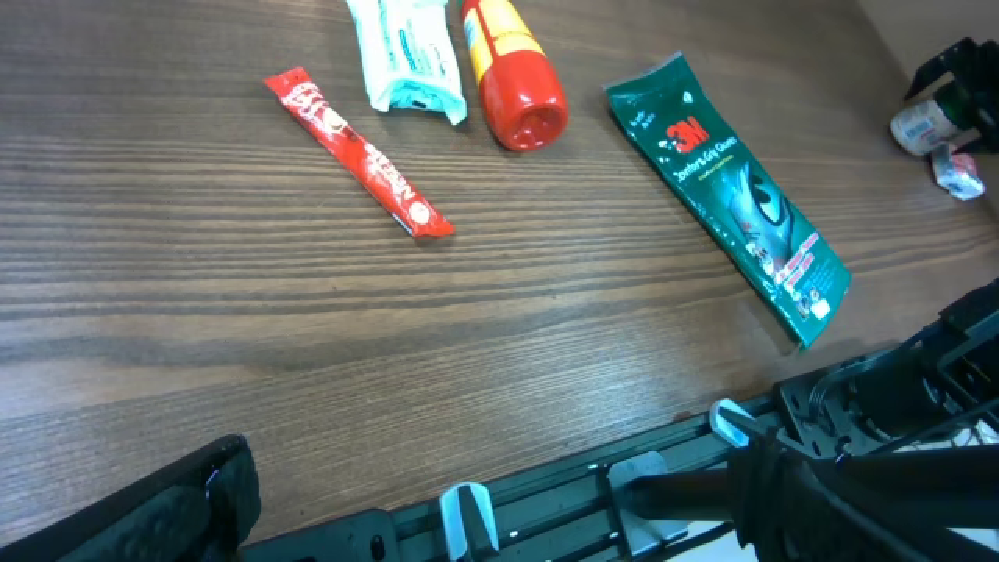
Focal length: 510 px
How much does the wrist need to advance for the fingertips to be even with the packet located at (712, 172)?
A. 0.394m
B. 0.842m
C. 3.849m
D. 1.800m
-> A
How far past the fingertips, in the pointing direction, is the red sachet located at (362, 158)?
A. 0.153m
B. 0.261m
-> B
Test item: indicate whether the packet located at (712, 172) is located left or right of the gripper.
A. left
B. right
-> B
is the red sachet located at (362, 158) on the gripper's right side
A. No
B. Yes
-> A
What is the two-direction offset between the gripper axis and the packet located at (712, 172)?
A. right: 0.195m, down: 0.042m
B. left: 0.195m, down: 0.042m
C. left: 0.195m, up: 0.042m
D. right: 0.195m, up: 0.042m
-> A
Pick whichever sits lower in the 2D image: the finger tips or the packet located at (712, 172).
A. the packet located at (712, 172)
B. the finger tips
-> B
